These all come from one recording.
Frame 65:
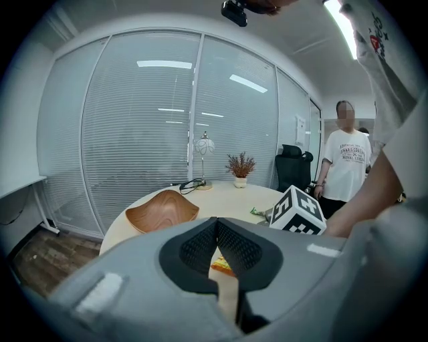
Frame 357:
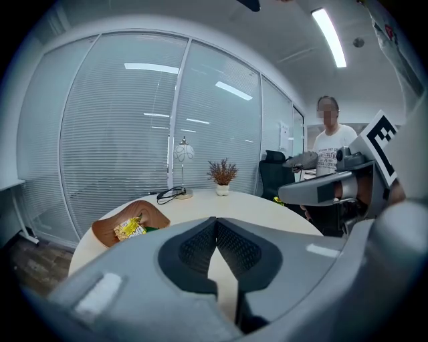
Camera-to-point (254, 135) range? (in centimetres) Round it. 121 centimetres
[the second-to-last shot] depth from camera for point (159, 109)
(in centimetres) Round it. 71 centimetres
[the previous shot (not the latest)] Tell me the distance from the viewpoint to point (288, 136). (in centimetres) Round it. 128 centimetres
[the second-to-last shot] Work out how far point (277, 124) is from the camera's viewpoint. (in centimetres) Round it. 116 centimetres
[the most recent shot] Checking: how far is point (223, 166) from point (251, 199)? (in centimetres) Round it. 31 centimetres
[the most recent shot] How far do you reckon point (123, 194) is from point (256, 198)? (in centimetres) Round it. 103 centimetres
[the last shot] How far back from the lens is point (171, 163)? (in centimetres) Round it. 79 centimetres
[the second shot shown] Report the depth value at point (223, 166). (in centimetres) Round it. 72 centimetres
